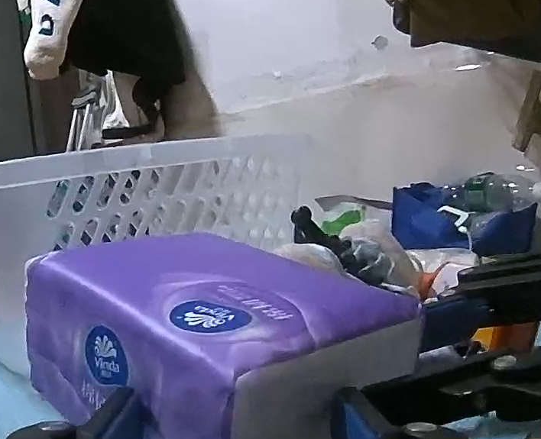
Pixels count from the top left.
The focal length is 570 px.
Q: Please tell me the depth of the spot at pixel (335,248) as seen from the camera. Answer in inches. Digits only.
A: 11.2
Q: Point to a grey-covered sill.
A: Not found.
